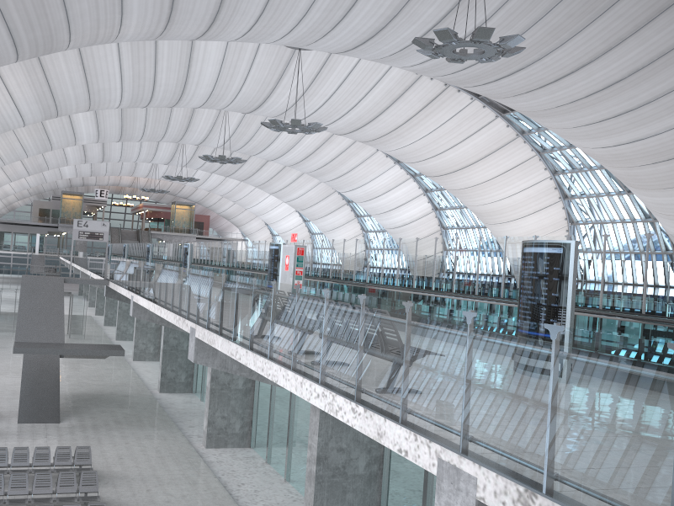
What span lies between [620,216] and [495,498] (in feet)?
166

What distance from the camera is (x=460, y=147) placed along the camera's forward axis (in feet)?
177

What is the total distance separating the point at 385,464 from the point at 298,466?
221 inches

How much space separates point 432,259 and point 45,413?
53.1 ft

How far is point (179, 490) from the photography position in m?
19.9

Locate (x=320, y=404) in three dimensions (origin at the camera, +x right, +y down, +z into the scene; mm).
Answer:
(-189, 1674, 8252)

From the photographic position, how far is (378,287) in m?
17.9

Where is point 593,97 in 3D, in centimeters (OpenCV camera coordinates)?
(1272, -773, 3773)

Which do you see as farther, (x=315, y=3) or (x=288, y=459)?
(x=315, y=3)

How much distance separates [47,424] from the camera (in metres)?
25.9

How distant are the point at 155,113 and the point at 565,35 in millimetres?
38296

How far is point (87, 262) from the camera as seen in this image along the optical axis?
4516 cm

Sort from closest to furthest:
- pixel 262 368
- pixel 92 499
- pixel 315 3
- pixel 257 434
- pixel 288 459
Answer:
pixel 262 368, pixel 92 499, pixel 288 459, pixel 257 434, pixel 315 3

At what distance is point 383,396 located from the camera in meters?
6.80

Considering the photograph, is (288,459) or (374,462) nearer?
(374,462)

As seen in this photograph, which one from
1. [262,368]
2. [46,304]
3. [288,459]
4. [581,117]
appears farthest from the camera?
[581,117]

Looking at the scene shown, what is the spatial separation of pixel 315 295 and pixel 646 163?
122ft

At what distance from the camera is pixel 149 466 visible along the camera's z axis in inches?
859

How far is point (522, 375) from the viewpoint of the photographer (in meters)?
4.97

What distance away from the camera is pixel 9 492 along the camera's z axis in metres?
17.1

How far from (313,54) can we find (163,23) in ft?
52.8

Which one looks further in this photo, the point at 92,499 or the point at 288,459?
the point at 288,459

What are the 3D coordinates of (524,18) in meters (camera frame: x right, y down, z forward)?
(8.11, -10.17, 32.76)
